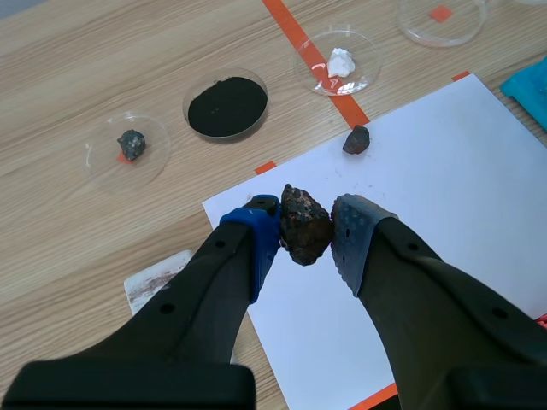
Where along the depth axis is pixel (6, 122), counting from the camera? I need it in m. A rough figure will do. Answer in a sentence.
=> The depth is 0.38 metres.
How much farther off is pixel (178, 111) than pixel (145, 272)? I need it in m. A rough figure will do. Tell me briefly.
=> 0.08 metres farther.
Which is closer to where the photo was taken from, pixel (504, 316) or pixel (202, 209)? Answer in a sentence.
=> Pixel (504, 316) sits closer.
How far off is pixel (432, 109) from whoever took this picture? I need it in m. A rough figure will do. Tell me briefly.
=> Close to 0.32 metres.
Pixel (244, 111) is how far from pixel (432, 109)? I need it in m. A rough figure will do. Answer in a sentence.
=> My estimate is 0.18 metres.
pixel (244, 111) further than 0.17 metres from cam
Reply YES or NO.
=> YES
